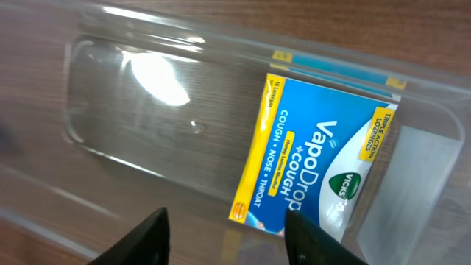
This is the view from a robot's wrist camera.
In which direction and by how much should the end effector translate sideways to align with the container at (92, 116)?
0.141 meters left
How far forward along the approach axis does the container at (92, 116) sit relative to the gripper's fingertips?
0.147 meters
Operator question: how far should I jog the arm left/right and up/down to center on the packet at (322, 124)?
0.056 meters right, 0.012 meters up
How far does the hand have to reach forward to get level with the packet at (322, 124)?
0.068 meters
